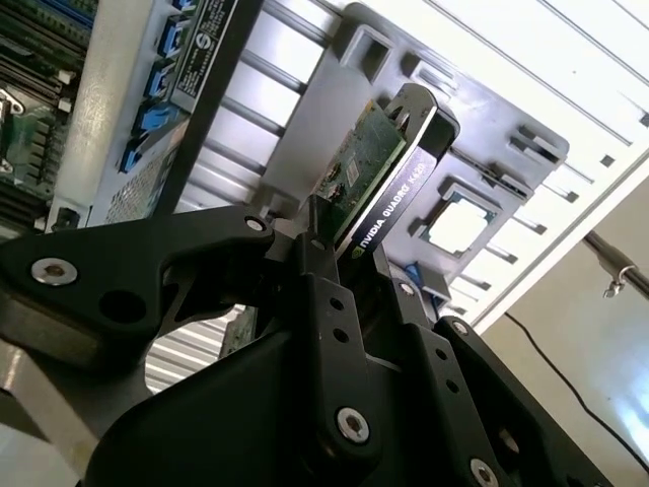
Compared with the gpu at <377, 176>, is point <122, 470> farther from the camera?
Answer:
no
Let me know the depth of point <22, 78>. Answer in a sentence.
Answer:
Looking through the camera, point <22, 78> is about 29 centimeters away.
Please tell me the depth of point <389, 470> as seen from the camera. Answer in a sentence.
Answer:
The z-distance from the camera to point <389, 470> is 7 centimeters.
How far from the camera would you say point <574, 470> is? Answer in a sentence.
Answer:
Seen from the camera, point <574, 470> lies at a depth of 8 centimeters.
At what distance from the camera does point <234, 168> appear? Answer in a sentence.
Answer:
The distance between the lens and point <234, 168> is 35 centimeters.
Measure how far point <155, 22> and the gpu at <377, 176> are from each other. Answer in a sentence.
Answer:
The distance of point <155, 22> from the gpu at <377, 176> is about 11 centimeters.
